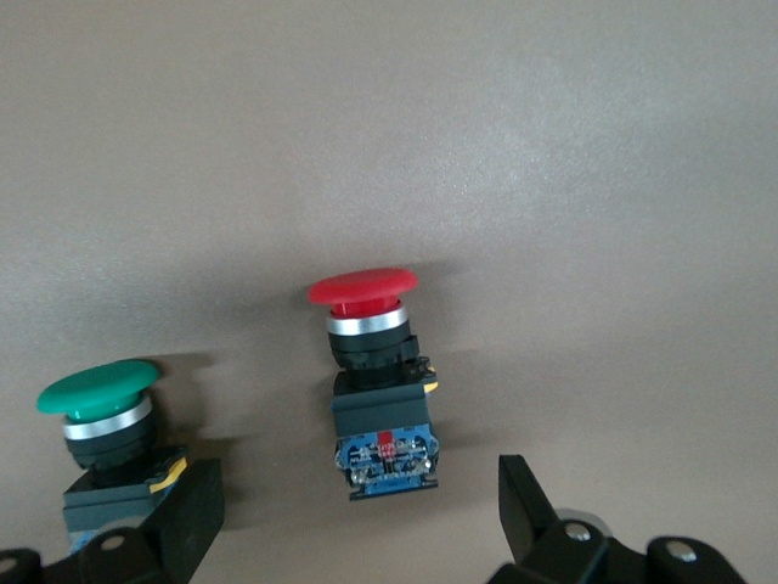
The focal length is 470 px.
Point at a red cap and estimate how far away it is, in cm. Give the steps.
Location: (358, 295)
Edges: (310, 300), (414, 287)
Apparent size = sqrt((414 - 310)^2 + (300 - 287)^2) = 105 px
Real size ≈ 3.6 cm
Distance = focal length * real size / apparent size = 470 * 3.6 / 105 = 16.1 cm
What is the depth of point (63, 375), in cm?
19.1
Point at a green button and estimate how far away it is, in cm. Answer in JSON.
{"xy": [101, 392], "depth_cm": 16.2}
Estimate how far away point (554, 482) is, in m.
0.196
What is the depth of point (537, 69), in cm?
17.5
